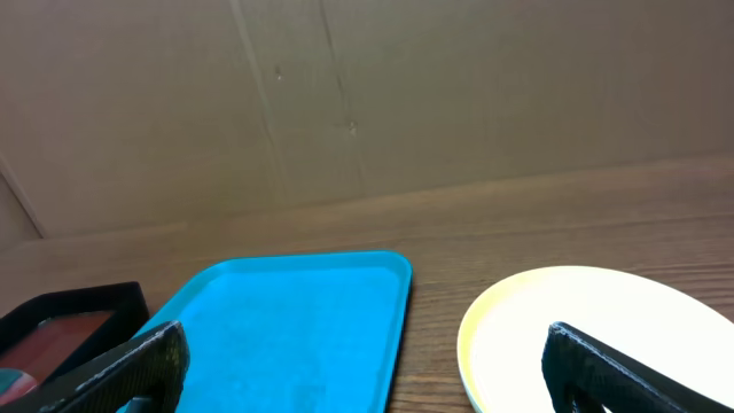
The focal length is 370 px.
**How far left or right should I steer the arm to line up with the light blue plate near (291, 319)? Answer in centimeters. A rough figure will do. Reply in plain English.**
Compared with the fingertips, the light blue plate near (291, 319) sits off to the side by 8cm left.

**Distance from the jaw tips to the light blue plate near (291, 319) along the approach axis? Answer in centimeters. A rough figure will do. Reply in plain English.**
The forward distance from the fingertips along the gripper's pointing direction to the light blue plate near (291, 319) is 24cm.

